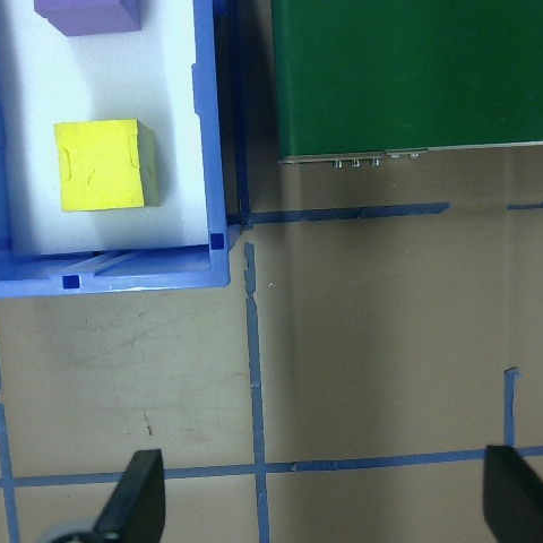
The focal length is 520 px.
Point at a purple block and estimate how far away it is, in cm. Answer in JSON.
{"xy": [76, 17], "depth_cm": 39.8}
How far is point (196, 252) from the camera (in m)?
0.440
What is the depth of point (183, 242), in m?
0.447
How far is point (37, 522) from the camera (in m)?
0.509
